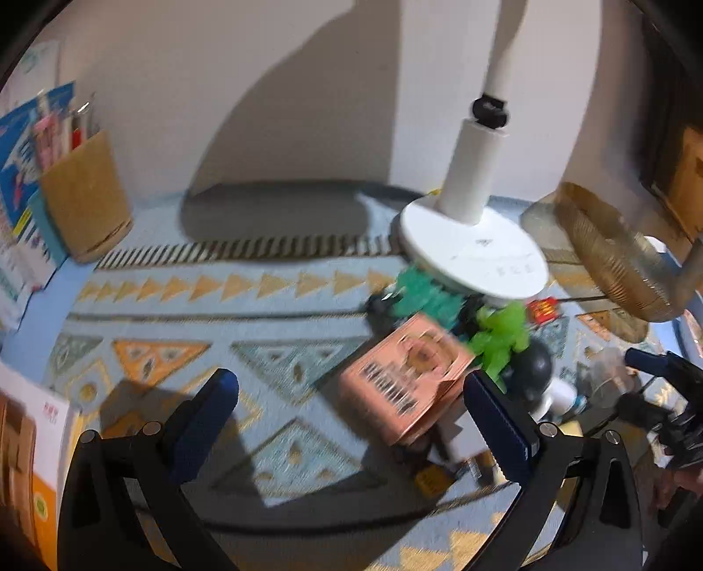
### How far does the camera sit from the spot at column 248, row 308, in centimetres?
approximately 17.7 centimetres

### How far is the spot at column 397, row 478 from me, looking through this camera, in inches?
approximately 4.4 inches

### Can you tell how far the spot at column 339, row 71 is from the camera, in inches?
approximately 7.9 inches

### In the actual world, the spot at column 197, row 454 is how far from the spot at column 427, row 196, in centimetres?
approximately 30.2 centimetres

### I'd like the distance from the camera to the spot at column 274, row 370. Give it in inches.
approximately 5.8 inches

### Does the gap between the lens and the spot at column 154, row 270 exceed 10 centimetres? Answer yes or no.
yes

